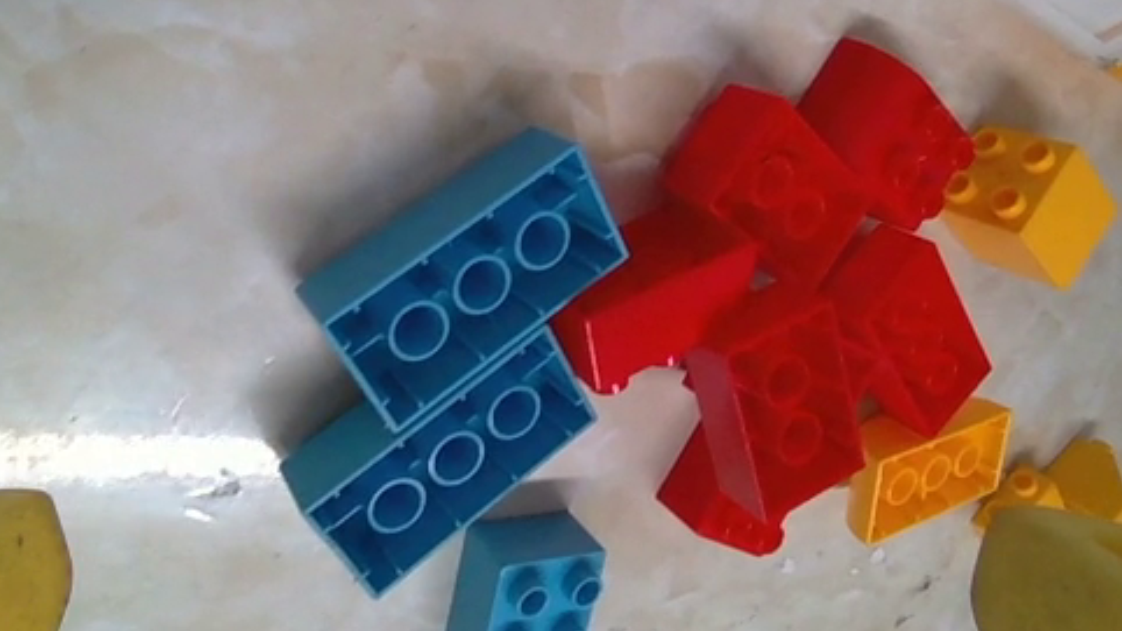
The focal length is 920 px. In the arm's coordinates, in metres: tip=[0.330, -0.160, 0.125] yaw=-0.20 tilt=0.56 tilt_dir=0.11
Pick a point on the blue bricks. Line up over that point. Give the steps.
Blue bricks: pixel (464, 275)
Going straight down, the gripper lands at: (242, 240)
Gap right in the picture ≈ 0.042 m
Gap up in the picture ≈ -0.010 m
Picture right, in the arm's axes = (cos(yaw), sin(yaw)) = (cos(-0.20), sin(-0.20)) = (0.980, -0.199)
Picture up, in the arm's axes = (-sin(yaw), cos(yaw)) = (0.199, 0.980)
Move = gap right × picture right + gap up × picture up = 0.042 × (0.980, -0.199) + (-0.010) × (0.199, 0.980) = (0.039, -0.018) m
New position = tip + move = (0.330, -0.160) + (0.039, -0.018) = (0.369, -0.178) m
Length of the move = √(0.039² + (-0.018)²) = 0.043 m
Lined up to begin with (within 0.02 m)? 0.043 ≥ 0.02, so no
